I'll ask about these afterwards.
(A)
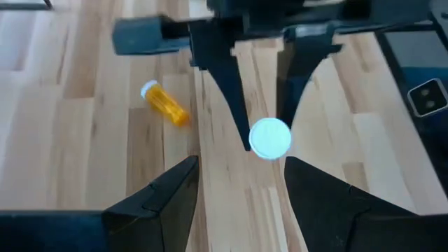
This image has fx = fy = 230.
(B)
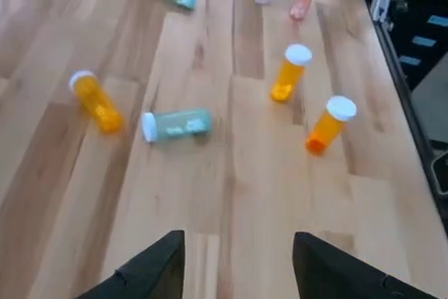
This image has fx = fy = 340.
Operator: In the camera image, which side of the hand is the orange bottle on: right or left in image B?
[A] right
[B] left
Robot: B
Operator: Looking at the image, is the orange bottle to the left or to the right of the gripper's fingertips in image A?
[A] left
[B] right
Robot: A
